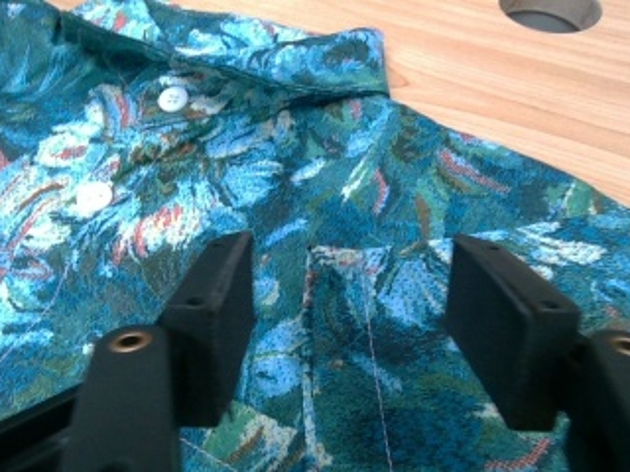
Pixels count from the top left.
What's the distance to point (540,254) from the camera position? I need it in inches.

The depth is 4.9 in.

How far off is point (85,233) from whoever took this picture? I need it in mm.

151 mm, roughly.

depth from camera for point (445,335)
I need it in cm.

About 12.2 cm from the camera.

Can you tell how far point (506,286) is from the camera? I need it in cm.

Estimated at 7.5 cm.

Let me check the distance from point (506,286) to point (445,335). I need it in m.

Just about 0.051 m.

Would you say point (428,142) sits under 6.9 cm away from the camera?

no

